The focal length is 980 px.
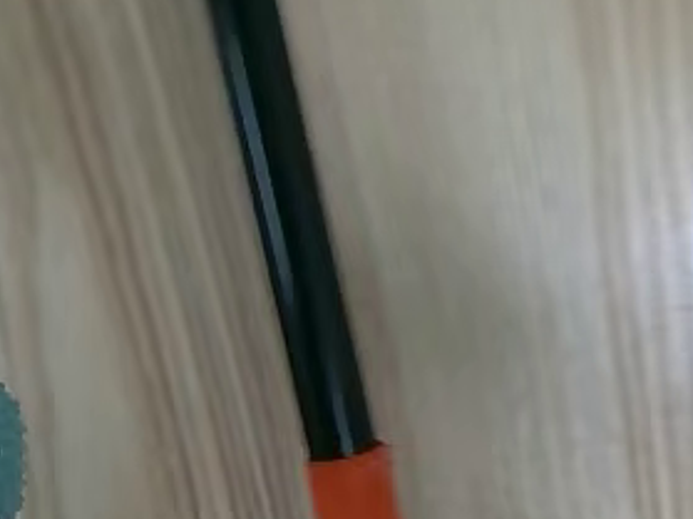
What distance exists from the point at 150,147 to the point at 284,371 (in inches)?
1.72

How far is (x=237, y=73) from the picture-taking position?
0.543 ft

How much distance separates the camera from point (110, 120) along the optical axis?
17.3 cm

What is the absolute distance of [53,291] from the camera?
177mm

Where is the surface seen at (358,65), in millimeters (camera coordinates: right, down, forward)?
(3, -32, 171)

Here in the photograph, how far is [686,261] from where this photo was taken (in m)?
0.17

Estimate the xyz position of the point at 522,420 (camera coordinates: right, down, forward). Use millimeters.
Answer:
(32, 30, 176)

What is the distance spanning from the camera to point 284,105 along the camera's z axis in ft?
0.55

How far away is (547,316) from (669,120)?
4.1 centimetres

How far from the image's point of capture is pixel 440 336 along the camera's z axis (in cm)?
17.5

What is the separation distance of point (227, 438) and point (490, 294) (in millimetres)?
54

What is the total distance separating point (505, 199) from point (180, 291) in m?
0.06

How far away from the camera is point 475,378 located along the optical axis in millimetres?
176

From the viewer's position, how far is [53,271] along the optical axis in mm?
176

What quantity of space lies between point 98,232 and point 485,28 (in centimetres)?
7.4

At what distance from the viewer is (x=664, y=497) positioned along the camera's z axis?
6.93 inches

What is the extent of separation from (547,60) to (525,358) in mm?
52

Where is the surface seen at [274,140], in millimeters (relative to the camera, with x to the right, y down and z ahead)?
(-11, -19, 164)
